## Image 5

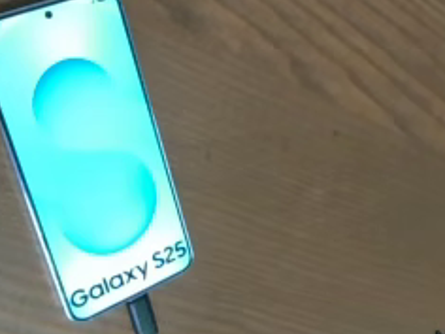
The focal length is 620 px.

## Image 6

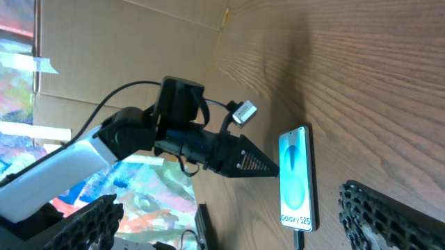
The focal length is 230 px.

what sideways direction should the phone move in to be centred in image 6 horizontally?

left

